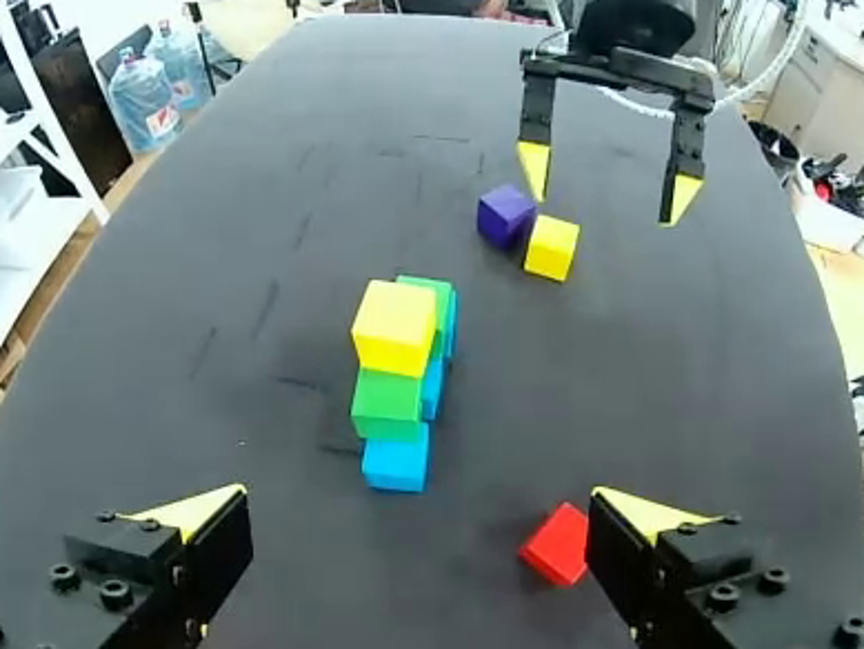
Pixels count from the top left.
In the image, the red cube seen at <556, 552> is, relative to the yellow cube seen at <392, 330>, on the right.
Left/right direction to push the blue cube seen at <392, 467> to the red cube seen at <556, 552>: right.
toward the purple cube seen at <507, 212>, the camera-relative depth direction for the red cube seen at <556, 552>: farther
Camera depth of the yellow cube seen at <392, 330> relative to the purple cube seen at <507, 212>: closer.
